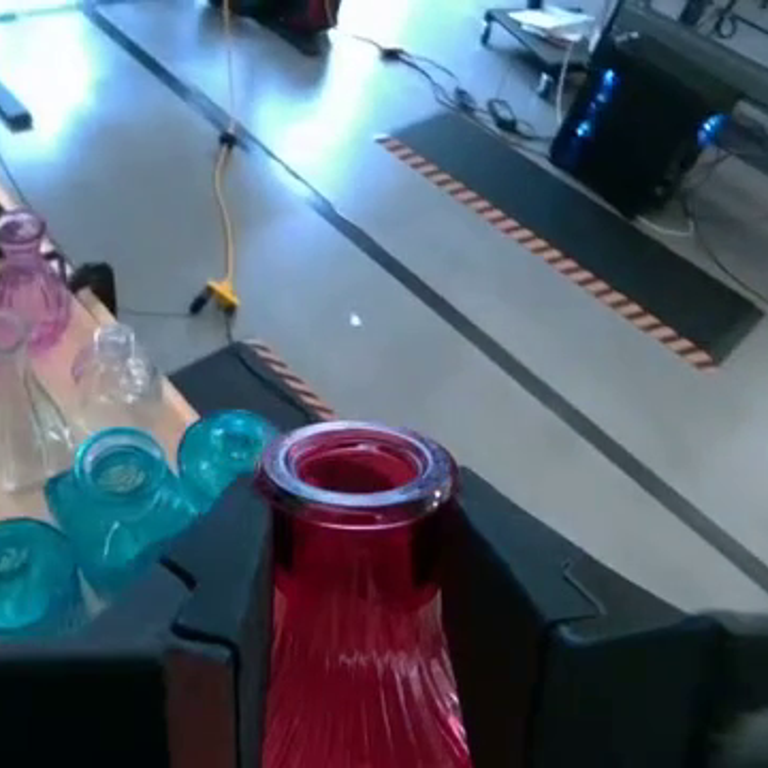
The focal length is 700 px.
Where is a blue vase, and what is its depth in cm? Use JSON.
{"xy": [122, 504], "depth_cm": 35.3}
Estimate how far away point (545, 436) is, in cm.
188.9
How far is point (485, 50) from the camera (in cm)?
346.5
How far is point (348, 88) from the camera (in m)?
3.00
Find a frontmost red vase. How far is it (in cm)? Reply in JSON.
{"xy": [336, 615], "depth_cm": 9.4}
